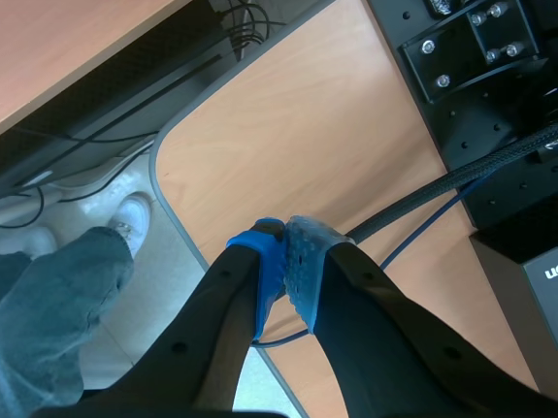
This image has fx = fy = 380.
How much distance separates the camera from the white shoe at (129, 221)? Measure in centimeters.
about 107.8 cm
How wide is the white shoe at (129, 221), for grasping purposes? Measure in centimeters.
about 10.1 cm
